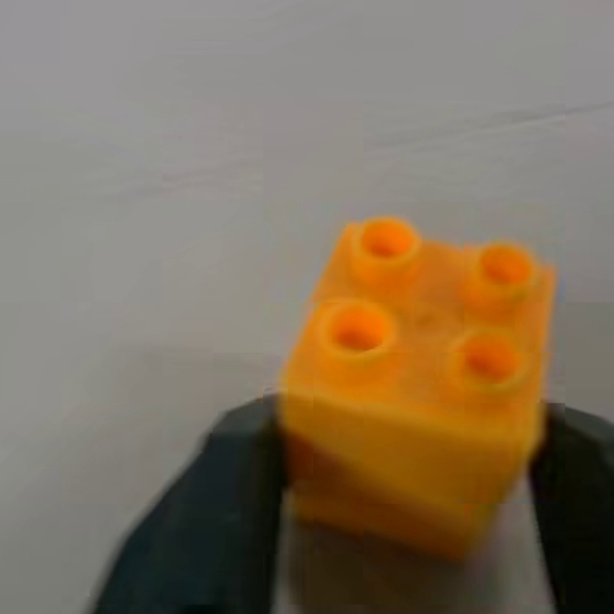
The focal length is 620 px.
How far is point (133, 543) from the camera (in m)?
0.067
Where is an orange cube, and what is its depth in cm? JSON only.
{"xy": [411, 381], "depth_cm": 8.3}
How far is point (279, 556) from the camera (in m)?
0.094
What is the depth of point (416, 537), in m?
0.094
